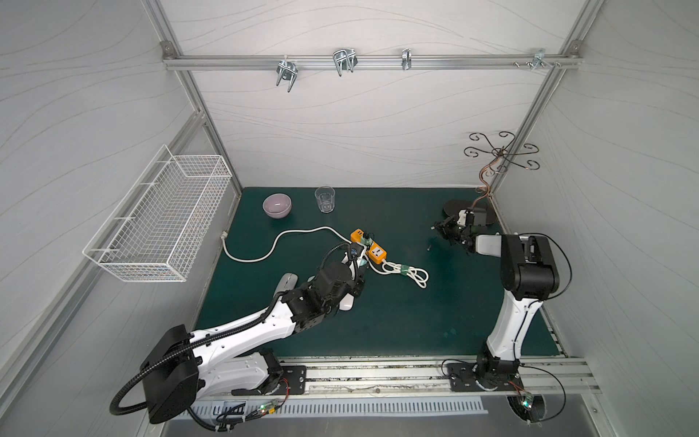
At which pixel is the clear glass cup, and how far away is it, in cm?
(325, 195), 115.9 cm
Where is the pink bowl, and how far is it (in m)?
(277, 205), 1.130 m
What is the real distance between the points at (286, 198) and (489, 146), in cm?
80.4
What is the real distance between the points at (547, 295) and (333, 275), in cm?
45.1
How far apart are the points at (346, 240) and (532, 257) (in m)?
0.621
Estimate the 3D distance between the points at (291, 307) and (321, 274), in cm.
9.3
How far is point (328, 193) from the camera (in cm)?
115.4
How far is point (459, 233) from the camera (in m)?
0.918
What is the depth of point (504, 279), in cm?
59.0
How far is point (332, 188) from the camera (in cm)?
112.8
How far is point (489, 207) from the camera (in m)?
1.184
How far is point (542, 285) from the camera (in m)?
0.549
